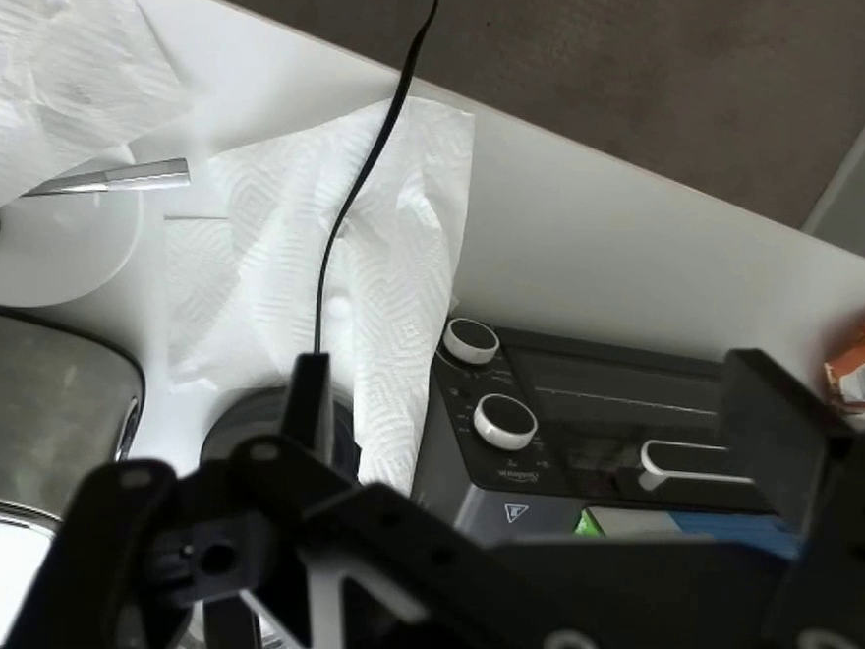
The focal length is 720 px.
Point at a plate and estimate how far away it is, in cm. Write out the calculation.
Location: (62, 249)
Edges: (22, 198), (30, 307)
Apparent size = √((30 - 22)² + (307 - 198)²) = 109 px
Physical size ≈ 8.0 cm
Depth = focal length × physical size / apparent size = 720 × 8.0 / 109 = 52.8 cm
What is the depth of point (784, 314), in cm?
70.2
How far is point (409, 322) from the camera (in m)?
0.520
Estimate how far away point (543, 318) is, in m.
0.645
